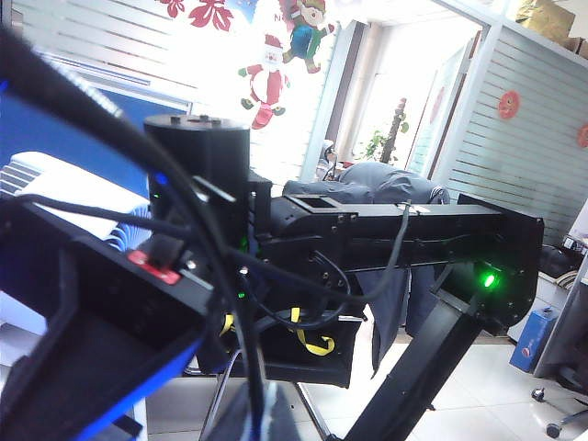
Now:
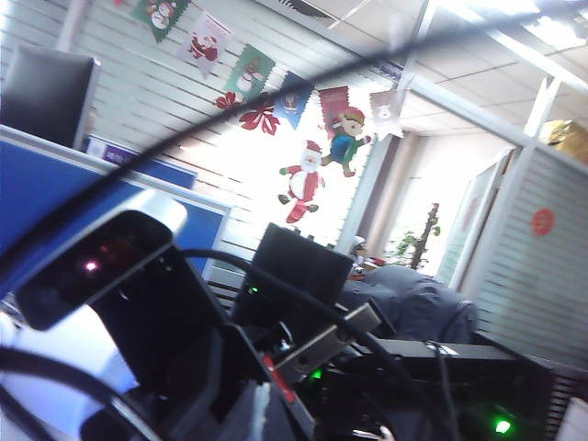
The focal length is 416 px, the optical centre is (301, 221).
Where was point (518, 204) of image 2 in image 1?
[485, 89]
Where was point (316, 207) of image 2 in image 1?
[282, 109]
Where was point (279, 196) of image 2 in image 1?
[242, 100]
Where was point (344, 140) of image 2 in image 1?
[305, 31]
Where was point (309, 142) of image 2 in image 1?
[267, 37]
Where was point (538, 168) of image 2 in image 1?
[505, 48]
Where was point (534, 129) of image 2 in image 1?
[501, 5]
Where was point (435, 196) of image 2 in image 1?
[402, 91]
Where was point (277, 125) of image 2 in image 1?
[230, 19]
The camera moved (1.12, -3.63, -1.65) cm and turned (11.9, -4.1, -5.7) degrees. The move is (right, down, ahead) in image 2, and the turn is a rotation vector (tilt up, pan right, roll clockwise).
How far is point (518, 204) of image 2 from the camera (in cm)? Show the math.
Same point in image 1: (485, 89)
Lens distortion: small
With the camera's turn undone = (485, 89) rotated by (-11.9, 4.1, 5.7) degrees = (522, 196)
Parallax in y = 196 - 204 = -8 px, too small to triangulate
Depth ≈ 218.1 cm
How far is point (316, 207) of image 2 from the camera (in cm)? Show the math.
Same point in image 1: (282, 109)
Lens distortion: small
With the camera's turn undone = (282, 109) rotated by (-11.9, 4.1, 5.7) degrees = (319, 198)
Parallax in y = 198 - 207 = -9 px, too small to triangulate
Depth ≈ 190.3 cm
